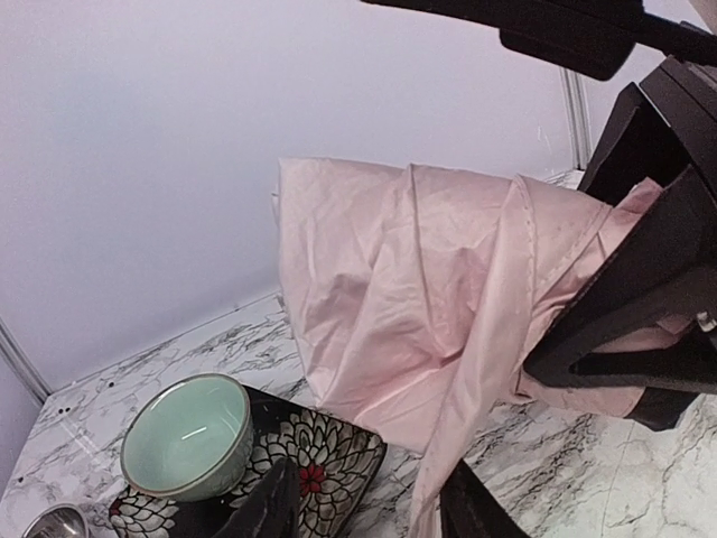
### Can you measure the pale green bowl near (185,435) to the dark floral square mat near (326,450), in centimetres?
About 12.5 centimetres.

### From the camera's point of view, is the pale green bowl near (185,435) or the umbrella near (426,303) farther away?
That would be the pale green bowl.

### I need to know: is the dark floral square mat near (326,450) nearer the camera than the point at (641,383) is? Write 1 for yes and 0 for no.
0

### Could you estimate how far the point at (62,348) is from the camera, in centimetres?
I'd say 52.4 centimetres.

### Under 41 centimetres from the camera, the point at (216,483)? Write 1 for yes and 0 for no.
1

